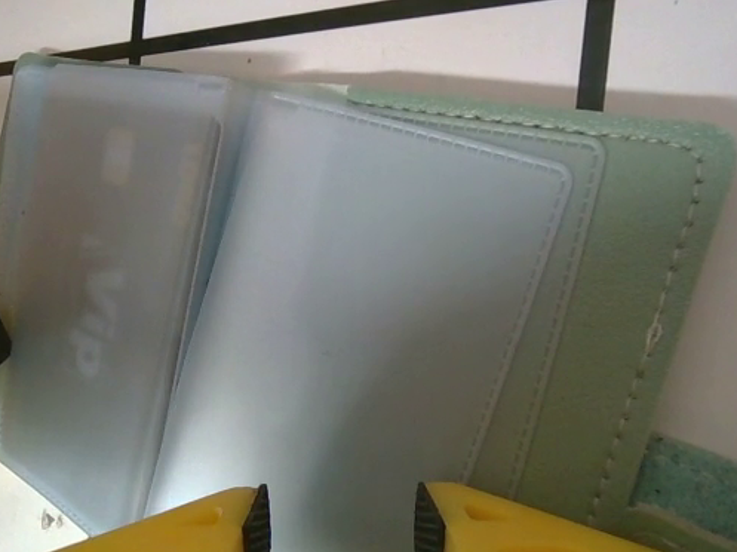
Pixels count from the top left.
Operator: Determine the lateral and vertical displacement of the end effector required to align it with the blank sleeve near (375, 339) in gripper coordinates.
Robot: To center the blank sleeve near (375, 339) on the tool axis, the gripper moves 0.5 cm right and 2.5 cm up.
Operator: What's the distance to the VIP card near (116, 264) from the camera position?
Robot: The VIP card near (116, 264) is at a depth of 12.2 cm.
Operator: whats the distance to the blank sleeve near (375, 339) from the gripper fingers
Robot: The distance from the fingertips to the blank sleeve near (375, 339) is 2.9 cm.
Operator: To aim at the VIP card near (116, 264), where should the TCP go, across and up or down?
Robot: Lining the jaws up with the VIP card near (116, 264) requires a translation of 4.7 cm left and 2.5 cm up.
